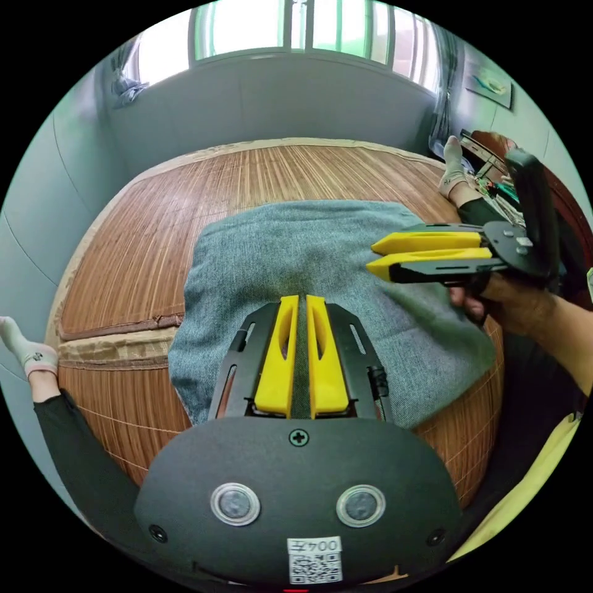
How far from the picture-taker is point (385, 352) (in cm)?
14.4

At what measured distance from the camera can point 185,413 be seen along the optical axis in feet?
0.448

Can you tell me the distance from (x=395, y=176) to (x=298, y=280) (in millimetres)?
540

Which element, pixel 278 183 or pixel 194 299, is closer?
pixel 194 299

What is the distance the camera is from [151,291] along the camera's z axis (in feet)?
0.675

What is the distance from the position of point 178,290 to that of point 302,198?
27.4 cm

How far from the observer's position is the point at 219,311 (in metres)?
0.152

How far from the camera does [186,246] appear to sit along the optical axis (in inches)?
9.65

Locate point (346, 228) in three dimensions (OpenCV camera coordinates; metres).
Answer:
(0.064, -0.099, 0.217)

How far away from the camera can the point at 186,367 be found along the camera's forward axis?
4.88 inches

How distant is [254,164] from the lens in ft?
1.331

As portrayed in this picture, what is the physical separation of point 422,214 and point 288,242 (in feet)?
1.173

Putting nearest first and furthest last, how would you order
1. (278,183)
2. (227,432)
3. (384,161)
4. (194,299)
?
(227,432), (194,299), (278,183), (384,161)

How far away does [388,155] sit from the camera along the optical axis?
0.522 meters

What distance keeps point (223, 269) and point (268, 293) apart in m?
0.053

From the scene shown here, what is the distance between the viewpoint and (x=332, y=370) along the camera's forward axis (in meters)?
0.075

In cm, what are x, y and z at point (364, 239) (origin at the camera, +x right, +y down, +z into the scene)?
(8.5, -8.0, 20.7)

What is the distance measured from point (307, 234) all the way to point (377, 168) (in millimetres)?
477

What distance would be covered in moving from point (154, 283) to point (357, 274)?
28.8cm

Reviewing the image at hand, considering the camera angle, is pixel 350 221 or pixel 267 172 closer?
pixel 350 221

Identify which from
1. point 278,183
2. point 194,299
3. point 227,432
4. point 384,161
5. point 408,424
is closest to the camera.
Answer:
point 227,432

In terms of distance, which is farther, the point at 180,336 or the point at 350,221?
the point at 350,221

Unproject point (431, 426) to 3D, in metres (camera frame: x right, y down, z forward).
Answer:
(0.138, 0.128, 0.119)
